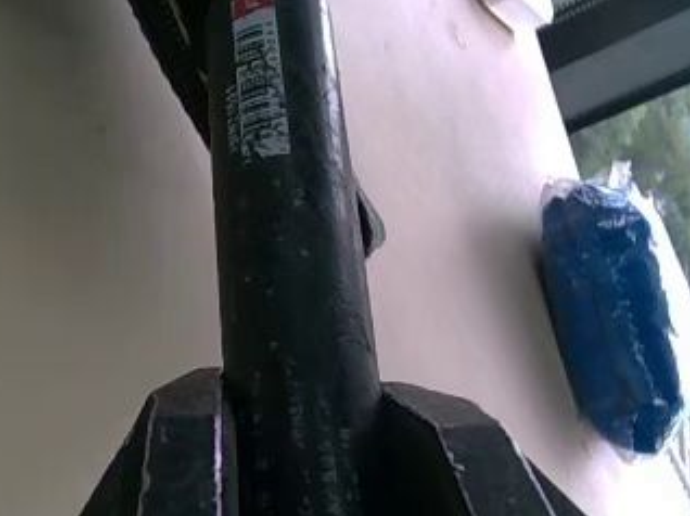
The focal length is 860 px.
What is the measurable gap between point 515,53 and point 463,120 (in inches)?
7.33

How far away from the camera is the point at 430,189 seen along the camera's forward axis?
40.0 cm

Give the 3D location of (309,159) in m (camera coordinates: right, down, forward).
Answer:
(-0.005, -0.012, 0.108)

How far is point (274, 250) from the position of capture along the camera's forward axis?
9.9 cm

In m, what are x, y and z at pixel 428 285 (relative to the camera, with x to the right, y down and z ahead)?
(0.033, 0.012, 0.361)

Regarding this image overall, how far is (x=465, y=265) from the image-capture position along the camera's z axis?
0.403m

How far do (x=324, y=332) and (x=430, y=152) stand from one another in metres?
0.332

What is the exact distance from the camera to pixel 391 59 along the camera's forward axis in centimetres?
41.5

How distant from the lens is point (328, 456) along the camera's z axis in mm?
83

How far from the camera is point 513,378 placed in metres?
0.404

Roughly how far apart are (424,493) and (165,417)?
25mm

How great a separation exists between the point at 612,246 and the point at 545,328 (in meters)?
0.057

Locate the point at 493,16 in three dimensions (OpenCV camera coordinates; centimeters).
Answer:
(10.1, -16.8, 62.6)

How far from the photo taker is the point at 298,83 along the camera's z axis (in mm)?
115

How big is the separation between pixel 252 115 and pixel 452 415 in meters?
0.049

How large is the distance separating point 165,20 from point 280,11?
47mm

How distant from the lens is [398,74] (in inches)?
16.32

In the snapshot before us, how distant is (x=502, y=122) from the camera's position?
54.5 cm
